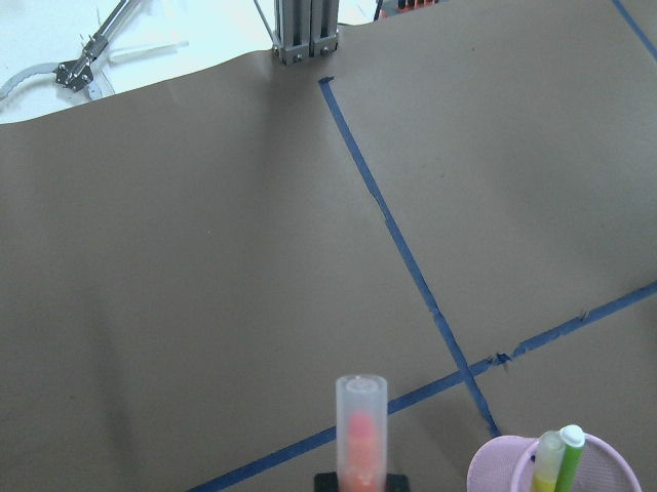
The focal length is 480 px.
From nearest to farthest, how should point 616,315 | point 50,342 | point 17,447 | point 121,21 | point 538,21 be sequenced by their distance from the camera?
point 17,447 < point 50,342 < point 616,315 < point 538,21 < point 121,21

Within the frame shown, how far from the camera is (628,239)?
0.486 metres

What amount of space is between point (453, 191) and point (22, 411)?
442 mm

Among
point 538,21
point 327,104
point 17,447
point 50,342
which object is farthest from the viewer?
point 538,21

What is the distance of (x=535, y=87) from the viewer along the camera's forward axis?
1.799ft

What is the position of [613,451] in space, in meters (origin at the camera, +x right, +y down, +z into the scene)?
(0.192, 0.137, 0.320)

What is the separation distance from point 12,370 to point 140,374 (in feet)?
0.354

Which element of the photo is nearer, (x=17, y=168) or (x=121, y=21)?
(x=17, y=168)

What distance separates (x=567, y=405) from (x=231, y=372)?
298 mm

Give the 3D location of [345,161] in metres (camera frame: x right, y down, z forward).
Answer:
(0.017, -0.091, 0.499)

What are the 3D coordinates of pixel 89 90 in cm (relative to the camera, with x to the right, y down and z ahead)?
(-31.1, -20.6, 62.0)

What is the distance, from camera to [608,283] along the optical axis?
0.467 meters

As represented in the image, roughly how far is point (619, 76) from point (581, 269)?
10.22 inches

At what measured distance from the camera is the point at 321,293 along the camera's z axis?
1.467ft

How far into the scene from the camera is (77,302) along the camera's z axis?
431 mm

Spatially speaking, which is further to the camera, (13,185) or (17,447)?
(13,185)

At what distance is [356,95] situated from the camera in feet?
1.736

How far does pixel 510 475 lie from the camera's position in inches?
13.13

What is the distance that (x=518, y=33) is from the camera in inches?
22.66

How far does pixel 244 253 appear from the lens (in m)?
0.457

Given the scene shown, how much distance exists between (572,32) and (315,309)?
467 mm

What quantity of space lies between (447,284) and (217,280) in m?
0.218

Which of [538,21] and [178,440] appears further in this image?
[538,21]
